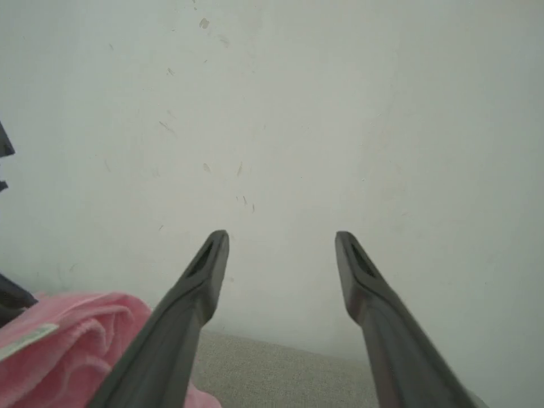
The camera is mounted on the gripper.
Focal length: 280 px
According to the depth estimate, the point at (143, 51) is 0.502 m from the camera.
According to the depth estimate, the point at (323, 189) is 0.495 m from the camera.
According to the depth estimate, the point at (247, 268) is 0.553 m from the camera.
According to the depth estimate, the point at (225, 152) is 0.511 m from the camera.
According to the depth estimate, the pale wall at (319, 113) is 0.471 m from the camera.
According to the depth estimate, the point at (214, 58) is 0.483 m from the camera.
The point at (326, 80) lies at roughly 0.458 m from the camera.
